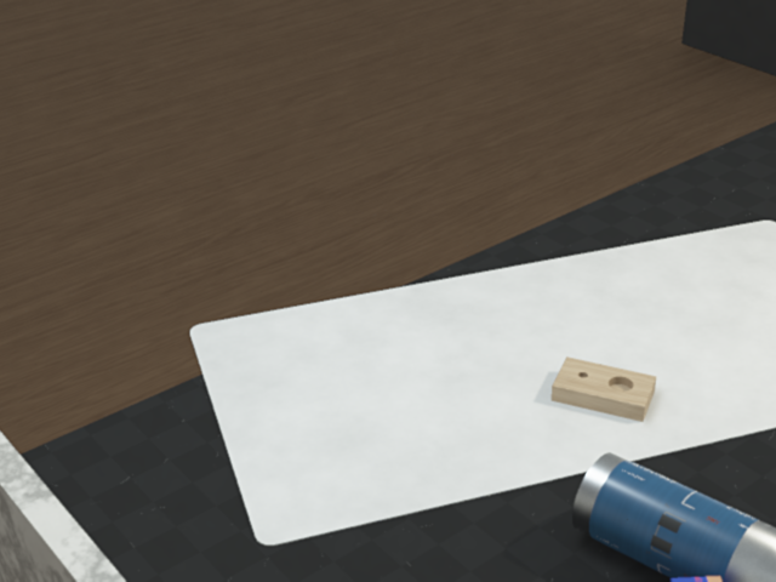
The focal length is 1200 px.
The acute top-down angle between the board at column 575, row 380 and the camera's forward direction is 67°.
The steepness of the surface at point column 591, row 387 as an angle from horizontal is 1°.
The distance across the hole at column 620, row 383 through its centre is 2.2 cm.
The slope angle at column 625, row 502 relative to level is 41°.
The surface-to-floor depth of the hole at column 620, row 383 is 0.9 cm.
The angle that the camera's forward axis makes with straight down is 58°.
